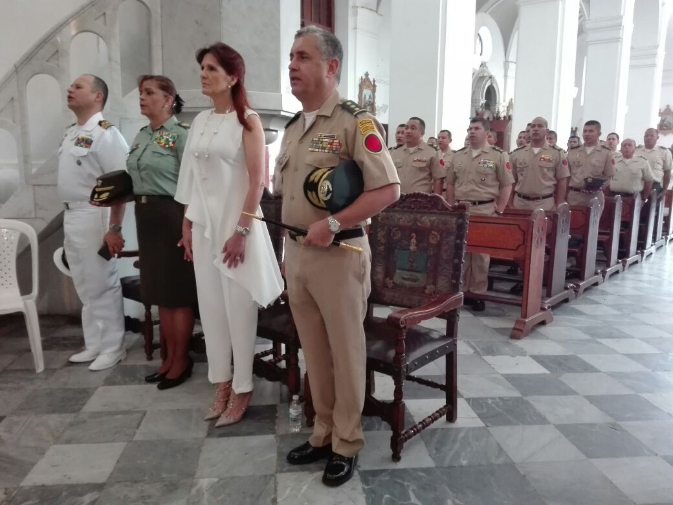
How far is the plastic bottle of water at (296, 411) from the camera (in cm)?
242.8
